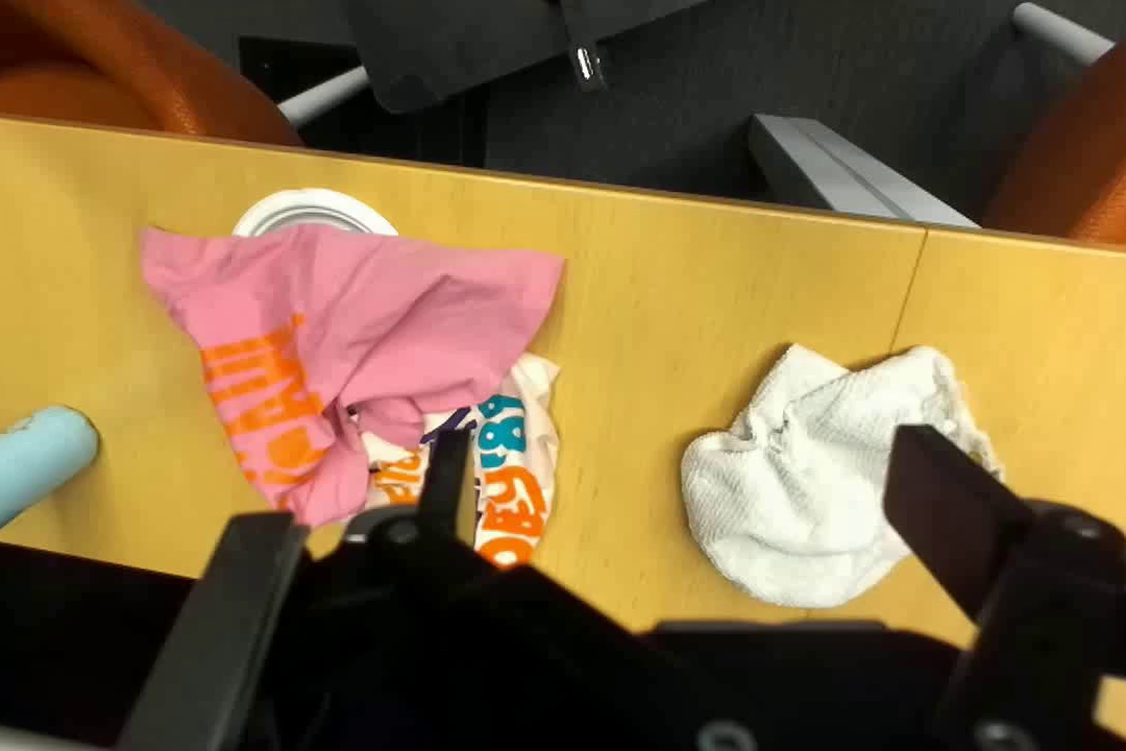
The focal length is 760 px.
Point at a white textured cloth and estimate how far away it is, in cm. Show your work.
Location: (810, 502)
Opposite edges: (715, 568), (950, 362)
Apparent size = √((950 - 715)² + (568 - 362)²) = 313 px
Actual size ≈ 24.5 cm
Distance = focal length · actual size / apparent size = 760 · 24.5 / 313 = 59.5 cm
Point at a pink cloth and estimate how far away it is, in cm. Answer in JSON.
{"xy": [444, 303], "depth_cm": 60.6}
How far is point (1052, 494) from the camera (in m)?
0.619
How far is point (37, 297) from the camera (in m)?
0.705
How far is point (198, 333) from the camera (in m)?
0.643
